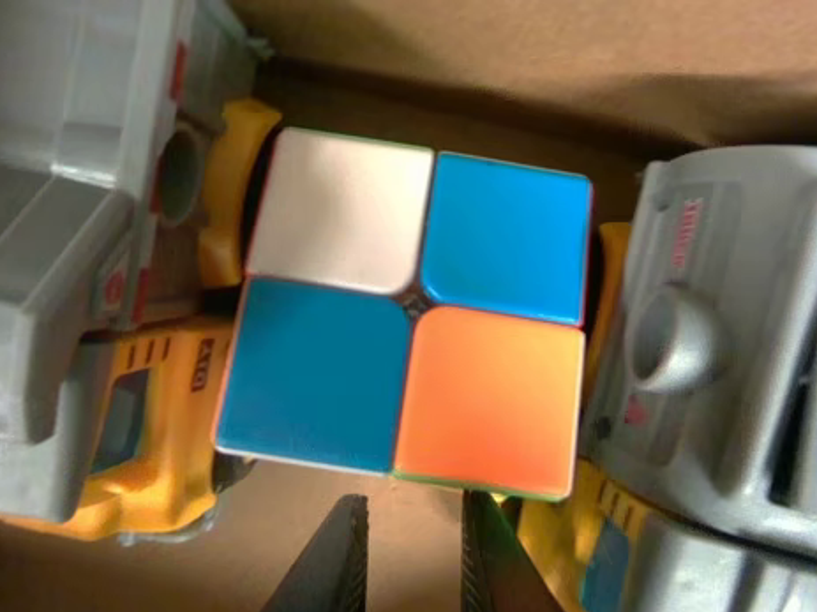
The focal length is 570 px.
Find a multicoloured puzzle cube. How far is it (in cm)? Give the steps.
Location: (404, 376)
Endpoints: (245, 288), (582, 338)
Size in pixels = sqrt((582 - 245)**2 + (338 - 288)**2) = 341 px
Actual size ~ 5.5 cm
Depth = focal length * actual size / size in pixels = 570 * 5.5 / 341 = 9.2 cm
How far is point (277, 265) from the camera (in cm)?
9.5
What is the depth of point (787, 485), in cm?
7.1
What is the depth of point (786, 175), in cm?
7.3
